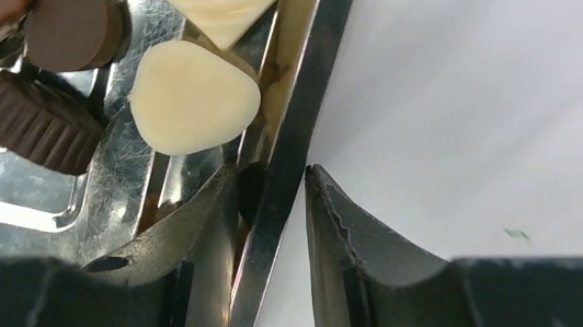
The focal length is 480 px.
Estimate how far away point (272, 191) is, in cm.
14.2
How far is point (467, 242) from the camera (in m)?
0.165
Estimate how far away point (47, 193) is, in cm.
14.6
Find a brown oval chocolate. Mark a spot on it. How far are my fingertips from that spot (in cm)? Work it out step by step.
Where the fingertips would meet: at (270, 173), depth ≈ 15.0 cm
Brown oval chocolate: at (76, 33), depth ≈ 12.3 cm
Forward = object depth - fingertip depth = 12.3 - 15.0 = -2.7 cm
Right of the fingertips ≈ -5.0 cm
Down from the fingertips ≈ -3.9 cm
Total distance = √(forward² + right² + down²) = √((-2.7)² + (-5.0)² + (-3.9)²) = 6.9 cm
